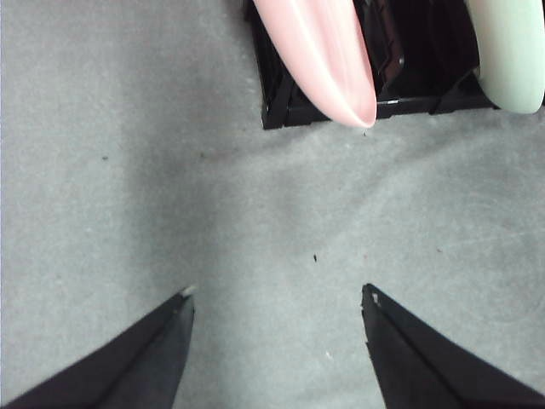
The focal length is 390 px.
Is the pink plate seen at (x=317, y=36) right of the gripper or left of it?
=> right
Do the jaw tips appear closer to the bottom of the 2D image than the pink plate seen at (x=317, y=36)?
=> yes
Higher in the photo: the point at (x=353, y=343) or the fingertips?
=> the fingertips
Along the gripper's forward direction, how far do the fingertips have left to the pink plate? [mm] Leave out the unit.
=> 123
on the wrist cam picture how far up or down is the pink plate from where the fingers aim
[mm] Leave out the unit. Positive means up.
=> +83
